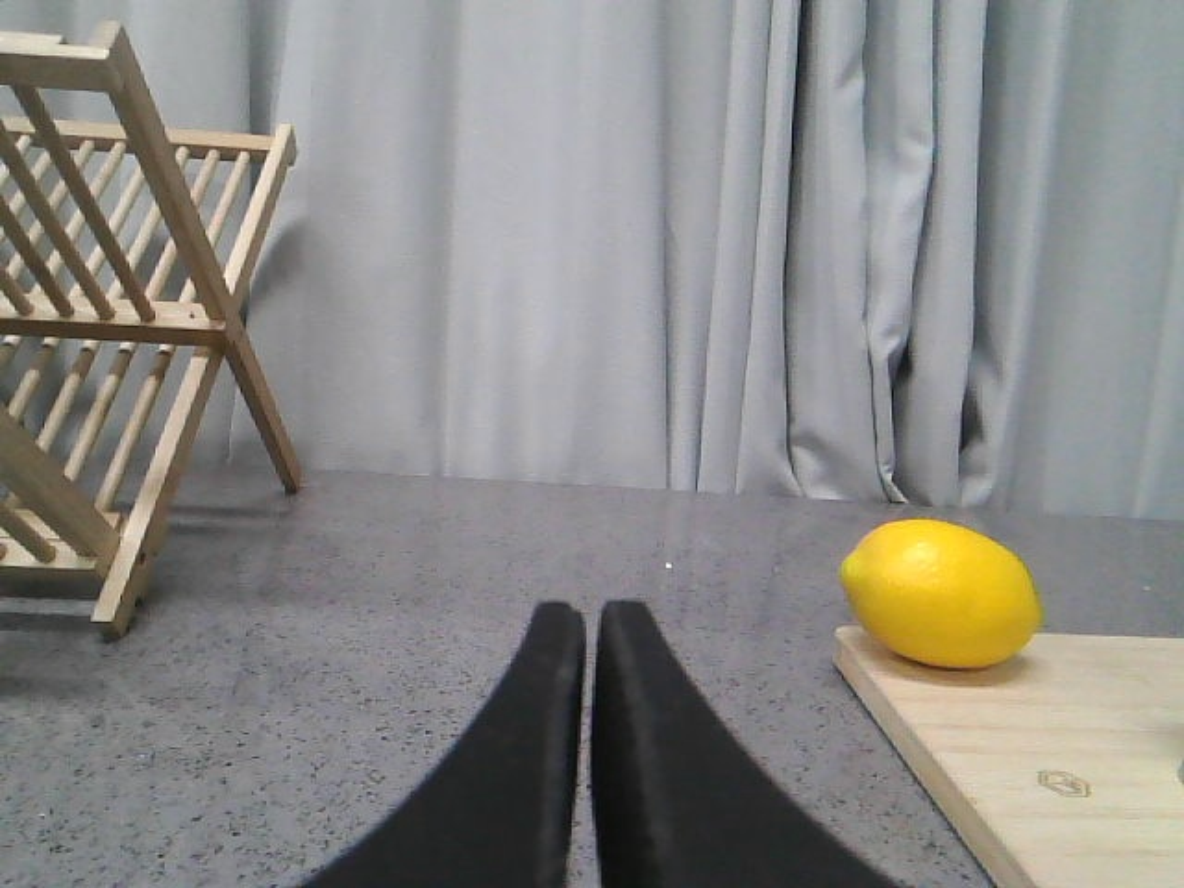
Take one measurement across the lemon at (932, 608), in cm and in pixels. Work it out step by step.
Physical size ≈ 6.3 cm
Edges: (908, 658), (971, 532)
Size in the image = √((971 - 908)² + (658 - 532)²) = 141 px
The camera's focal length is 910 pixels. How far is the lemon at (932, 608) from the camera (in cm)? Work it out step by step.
Distance = focal length × physical size / size in the image = 910 × 6.3 / 141 = 40.7 cm
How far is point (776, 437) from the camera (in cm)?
78.7
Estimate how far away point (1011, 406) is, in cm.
77.9
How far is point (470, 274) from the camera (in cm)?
79.2
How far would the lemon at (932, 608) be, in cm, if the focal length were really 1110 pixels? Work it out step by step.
Distance = focal length × physical size / size in the image = 1110 × 6.3 / 141 = 49.6 cm
